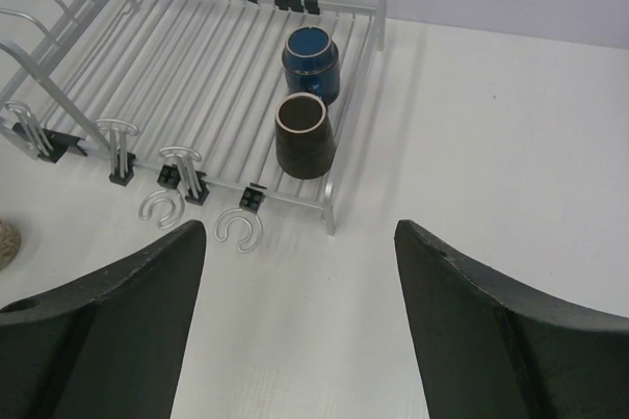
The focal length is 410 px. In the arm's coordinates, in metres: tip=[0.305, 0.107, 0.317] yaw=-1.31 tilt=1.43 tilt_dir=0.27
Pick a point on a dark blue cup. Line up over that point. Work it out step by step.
Dark blue cup: pixel (311, 55)
Where the gripper would land: (323, 353)
Error right in the picture ~ -0.003 m
Error up in the picture ~ 0.271 m
Picture right, in the arm's axes = (cos(yaw), sin(yaw)) = (cos(-1.31), sin(-1.31)) = (0.258, -0.966)
Picture up, in the arm's axes = (-sin(yaw), cos(yaw)) = (0.966, 0.258)
Move = error right * picture right + error up * picture up = -0.003 * (0.258, -0.966) + 0.271 * (0.966, 0.258) = (0.261, 0.073) m
New position = tip + move = (0.305, 0.107) + (0.261, 0.073) = (0.566, 0.180) m
Length of the move = sqrt(0.261**2 + 0.073**2) = 0.271 m
Already lined up (within 0.02 m)? 0.271 >= 0.02, so no
